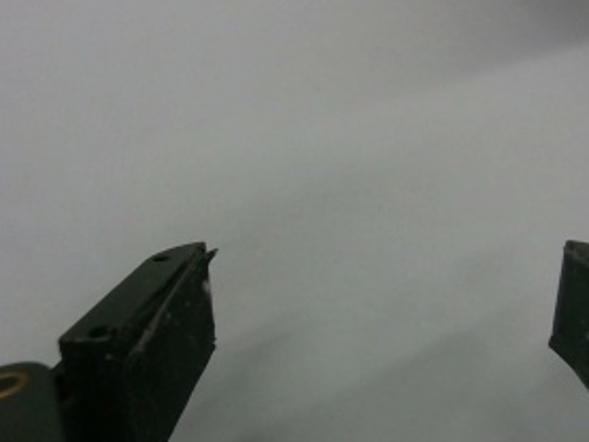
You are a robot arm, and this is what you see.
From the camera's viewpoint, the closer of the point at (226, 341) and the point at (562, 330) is the point at (562, 330).
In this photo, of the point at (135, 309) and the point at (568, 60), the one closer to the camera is the point at (135, 309).
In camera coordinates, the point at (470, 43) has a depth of 0.188 m.
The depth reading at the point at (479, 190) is 0.145 m.
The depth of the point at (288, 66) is 0.182 m.
